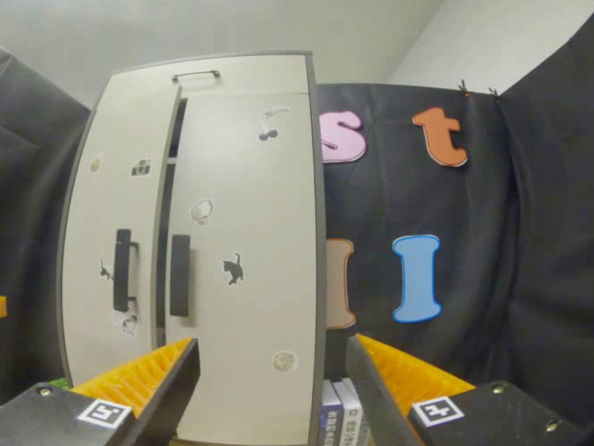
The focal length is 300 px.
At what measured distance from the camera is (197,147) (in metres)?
0.509

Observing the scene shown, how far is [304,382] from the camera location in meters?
0.425

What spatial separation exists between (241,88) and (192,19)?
65.93 inches

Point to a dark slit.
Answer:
[163,261]

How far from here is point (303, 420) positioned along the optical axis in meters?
0.404

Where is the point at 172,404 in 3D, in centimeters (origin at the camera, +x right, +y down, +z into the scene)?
(-5.0, 8.7, 9.0)

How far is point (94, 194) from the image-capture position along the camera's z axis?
46.0cm

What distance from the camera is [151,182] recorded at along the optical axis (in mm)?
470

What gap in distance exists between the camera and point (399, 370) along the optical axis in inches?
4.11

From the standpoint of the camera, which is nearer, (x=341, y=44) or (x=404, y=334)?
(x=404, y=334)

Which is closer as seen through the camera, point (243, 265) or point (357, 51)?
point (243, 265)

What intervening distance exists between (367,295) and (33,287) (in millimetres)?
1068

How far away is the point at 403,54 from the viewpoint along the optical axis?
201.3 cm

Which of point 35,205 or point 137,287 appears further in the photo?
point 35,205

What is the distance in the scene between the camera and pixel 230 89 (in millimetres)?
551

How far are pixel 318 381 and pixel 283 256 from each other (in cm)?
25.9

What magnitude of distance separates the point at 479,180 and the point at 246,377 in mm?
1026

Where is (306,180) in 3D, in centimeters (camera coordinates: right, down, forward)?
(1.8, -8.7, 50.9)
